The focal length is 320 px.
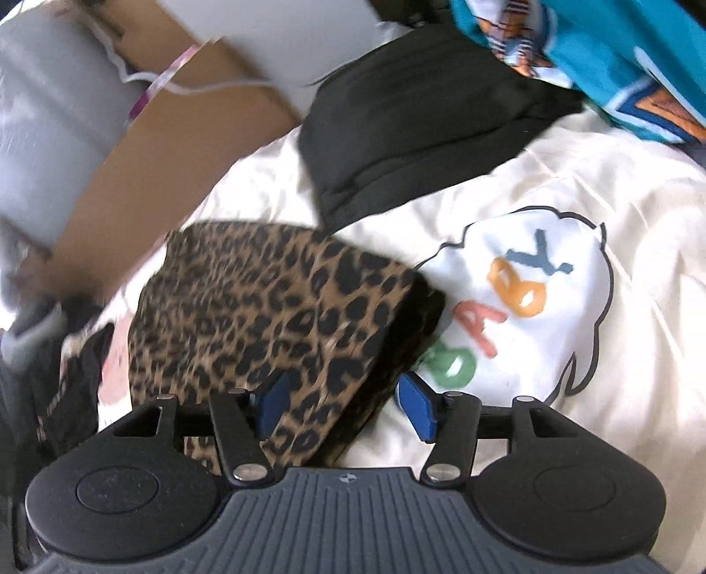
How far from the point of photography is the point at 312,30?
1.193 ft

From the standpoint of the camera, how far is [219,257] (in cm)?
35.9

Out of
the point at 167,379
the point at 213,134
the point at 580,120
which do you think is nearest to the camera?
the point at 580,120

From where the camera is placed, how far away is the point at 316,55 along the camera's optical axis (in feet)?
1.296

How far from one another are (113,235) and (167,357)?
524 millimetres

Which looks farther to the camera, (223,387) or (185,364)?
(185,364)

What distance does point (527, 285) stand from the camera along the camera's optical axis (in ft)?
0.591

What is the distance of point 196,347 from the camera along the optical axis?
0.317 metres

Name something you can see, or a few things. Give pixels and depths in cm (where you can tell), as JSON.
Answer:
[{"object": "teal patterned cloth", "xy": [618, 58]}, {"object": "cream cartoon-print sheet", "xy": [574, 199], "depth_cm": 17.9}, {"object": "folded black garment", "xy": [419, 111], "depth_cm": 25.7}]

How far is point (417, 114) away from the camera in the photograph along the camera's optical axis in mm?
258

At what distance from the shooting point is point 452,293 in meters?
0.209

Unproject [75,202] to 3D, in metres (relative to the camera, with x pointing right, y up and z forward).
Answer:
(-0.666, 0.240, 0.568)

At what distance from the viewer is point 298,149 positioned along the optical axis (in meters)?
0.383

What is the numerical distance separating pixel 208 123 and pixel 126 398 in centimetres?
45.8

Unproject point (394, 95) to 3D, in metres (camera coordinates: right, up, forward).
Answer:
(0.046, 0.209, 0.286)

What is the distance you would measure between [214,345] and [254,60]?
0.415 metres

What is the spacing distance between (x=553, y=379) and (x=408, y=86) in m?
0.301

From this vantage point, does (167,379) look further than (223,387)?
Yes
